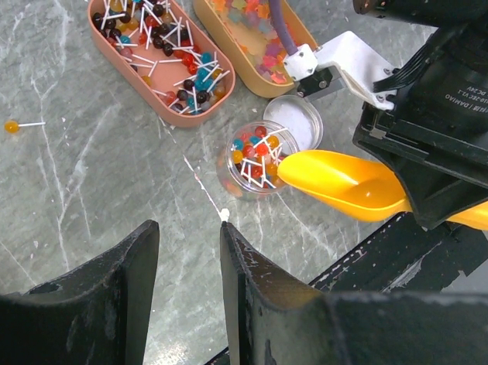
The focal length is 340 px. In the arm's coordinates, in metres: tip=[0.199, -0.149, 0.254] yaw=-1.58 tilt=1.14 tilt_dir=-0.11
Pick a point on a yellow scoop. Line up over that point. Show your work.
Yellow scoop: pixel (352, 182)
Where the gripper would land: (148, 252)
Offset right in the picture ≈ 0.185 m
Offset up in the picture ≈ 0.067 m
Picture right, in the arm's axes = (cos(yaw), sin(yaw)) = (cos(-1.58), sin(-1.58)) = (-0.009, -1.000)
Picture up, in the arm's axes = (-sin(yaw), cos(yaw)) = (1.000, -0.009)
Move = offset right × picture right + offset up × picture up = 0.185 × (-0.009, -1.000) + 0.067 × (1.000, -0.009) = (0.065, -0.186) m
New position = tip + move = (0.199, -0.149) + (0.065, -0.186) = (0.264, -0.335) m
Distance to move = √(0.065² + (-0.186)²) = 0.197 m
Lined up before moving (within 0.02 m)? 0.197 ≥ 0.02, so no
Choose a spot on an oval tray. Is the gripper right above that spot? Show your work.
Oval tray: pixel (267, 89)
Where the gripper would land: (148, 252)
Offset right in the picture ≈ 0.134 m
Offset up in the picture ≈ 0.202 m
Picture right, in the arm's axes = (cos(yaw), sin(yaw)) = (cos(-1.58), sin(-1.58)) = (-0.009, -1.000)
Picture up, in the arm's axes = (-sin(yaw), cos(yaw)) = (1.000, -0.009)
Move = offset right × picture right + offset up × picture up = 0.134 × (-0.009, -1.000) + 0.202 × (1.000, -0.009) = (0.201, -0.136) m
New position = tip + move = (0.199, -0.149) + (0.201, -0.136) = (0.400, -0.285) m
Distance to move = √(0.201² + (-0.136)²) = 0.243 m
Lined up (within 0.02 m)? 0.243 ≥ 0.02, so no
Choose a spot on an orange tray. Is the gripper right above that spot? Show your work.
Orange tray: pixel (170, 73)
Where the gripper would land: (148, 252)
Offset right in the picture ≈ 0.014 m
Offset up in the picture ≈ 0.222 m
Picture right, in the arm's axes = (cos(yaw), sin(yaw)) = (cos(-1.58), sin(-1.58)) = (-0.009, -1.000)
Picture up, in the arm's axes = (-sin(yaw), cos(yaw)) = (1.000, -0.009)
Move = offset right × picture right + offset up × picture up = 0.014 × (-0.009, -1.000) + 0.222 × (1.000, -0.009) = (0.222, -0.016) m
New position = tip + move = (0.199, -0.149) + (0.222, -0.016) = (0.421, -0.165) m
Distance to move = √(0.222² + (-0.016)²) = 0.223 m
Lined up (within 0.02 m)? 0.223 ≥ 0.02, so no
